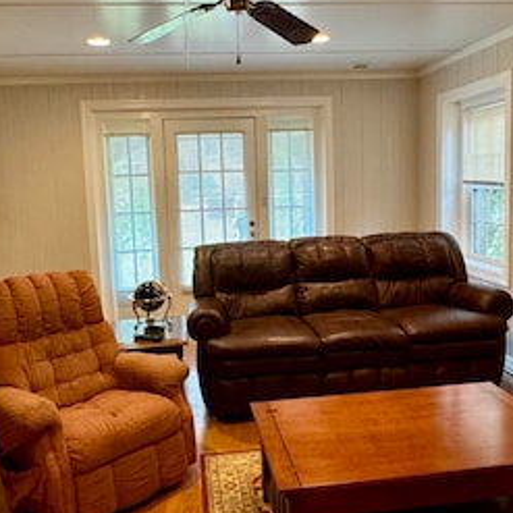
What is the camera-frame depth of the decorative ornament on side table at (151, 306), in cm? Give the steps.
Opposite edges: (153, 279), (147, 340)
Actual span parallel to the image plane ≈ 37.8 cm
Apparent span = √((153 - 147)² + (340 - 279)²) = 61 px
Focal length ≈ 550 px
Depth = focal length × actual span / apparent span = 550 × 37.8 / 61 = 340.8 cm
